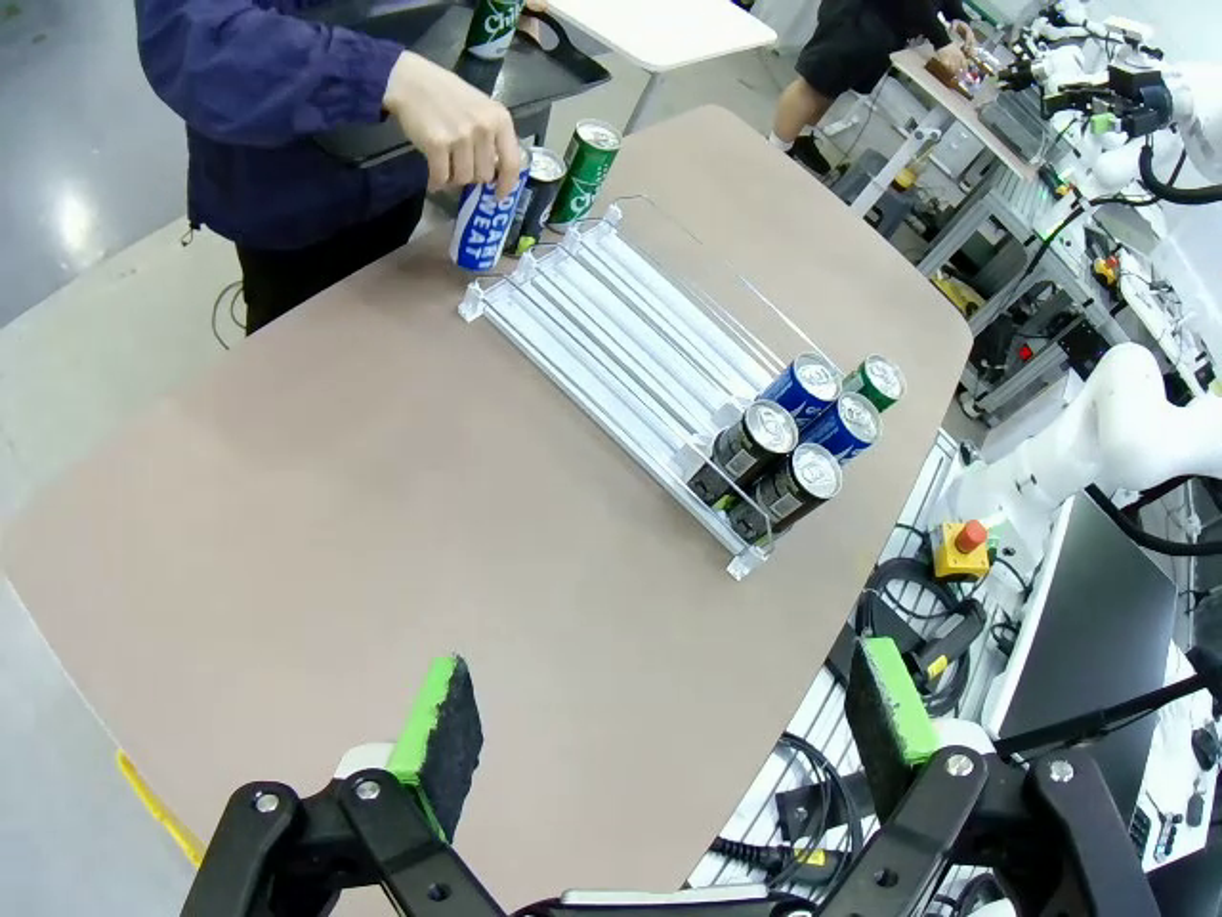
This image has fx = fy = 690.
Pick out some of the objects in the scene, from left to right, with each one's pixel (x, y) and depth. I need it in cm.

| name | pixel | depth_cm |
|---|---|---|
| black tray | [531, 77] | 71.7 |
| black soda can | [547, 172] | 63.7 |
| green soda can | [592, 148] | 66.0 |
| black soda can | [766, 432] | 56.4 |
| black soda can | [810, 476] | 56.3 |
| green soda can | [877, 379] | 62.9 |
| black monitor | [1096, 631] | 91.7 |

